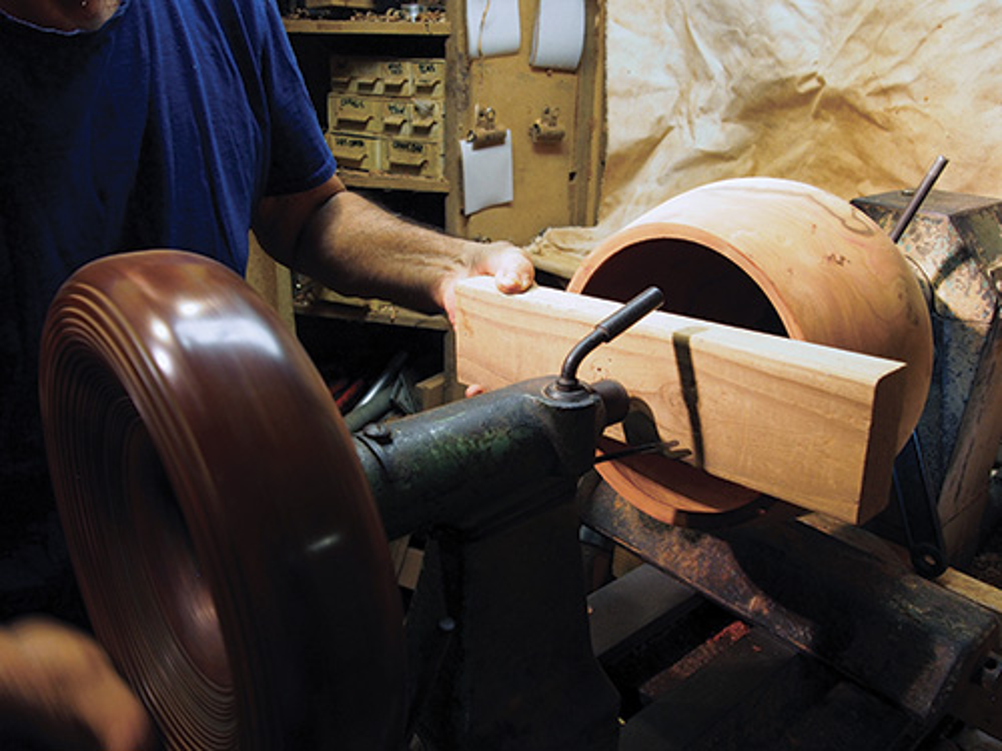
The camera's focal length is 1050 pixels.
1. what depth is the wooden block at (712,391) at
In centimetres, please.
82.1 cm
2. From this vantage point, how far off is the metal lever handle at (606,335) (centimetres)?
77.4 cm
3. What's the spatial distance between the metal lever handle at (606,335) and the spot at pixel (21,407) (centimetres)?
57.8 cm
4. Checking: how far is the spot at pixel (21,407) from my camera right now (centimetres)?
99.5 cm
